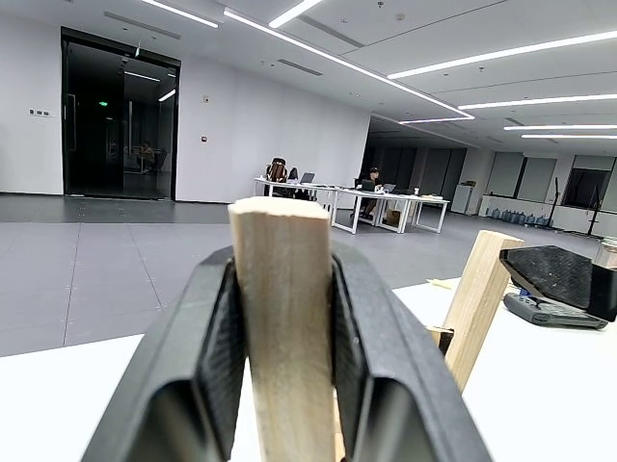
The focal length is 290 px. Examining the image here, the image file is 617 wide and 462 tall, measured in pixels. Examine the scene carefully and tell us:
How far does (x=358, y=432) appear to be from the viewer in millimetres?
63

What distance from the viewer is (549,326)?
63.5 cm

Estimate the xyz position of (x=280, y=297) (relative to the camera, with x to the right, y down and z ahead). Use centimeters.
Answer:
(-0.6, 1.4, 7.4)

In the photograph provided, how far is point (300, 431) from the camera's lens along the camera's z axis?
0.283ft

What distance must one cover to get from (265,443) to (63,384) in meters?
0.35

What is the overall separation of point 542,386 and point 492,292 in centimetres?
34.0

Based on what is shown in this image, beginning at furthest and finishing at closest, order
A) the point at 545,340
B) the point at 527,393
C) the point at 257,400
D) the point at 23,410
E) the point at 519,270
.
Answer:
the point at 545,340
the point at 527,393
the point at 23,410
the point at 519,270
the point at 257,400

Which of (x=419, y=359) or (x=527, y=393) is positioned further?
(x=527, y=393)

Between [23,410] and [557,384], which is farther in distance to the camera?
[557,384]

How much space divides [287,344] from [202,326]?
25 mm

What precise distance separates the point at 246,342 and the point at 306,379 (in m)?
0.02

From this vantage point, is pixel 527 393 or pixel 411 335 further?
pixel 527 393

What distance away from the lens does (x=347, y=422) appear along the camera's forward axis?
6.7cm

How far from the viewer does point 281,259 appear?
7.2 cm

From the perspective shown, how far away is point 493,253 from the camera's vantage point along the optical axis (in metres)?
0.22

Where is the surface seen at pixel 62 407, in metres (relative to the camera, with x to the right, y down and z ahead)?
(-0.242, 0.165, 0.287)

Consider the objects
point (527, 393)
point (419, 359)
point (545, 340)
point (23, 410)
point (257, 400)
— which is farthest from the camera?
point (545, 340)

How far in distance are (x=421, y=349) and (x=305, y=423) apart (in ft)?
0.15

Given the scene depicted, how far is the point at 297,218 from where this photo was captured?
0.229 ft

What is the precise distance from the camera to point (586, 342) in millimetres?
583

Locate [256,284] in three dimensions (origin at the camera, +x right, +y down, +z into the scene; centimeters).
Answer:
(-1.2, 1.1, 7.3)

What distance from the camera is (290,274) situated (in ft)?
0.24

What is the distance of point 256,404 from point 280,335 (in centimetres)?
2.6
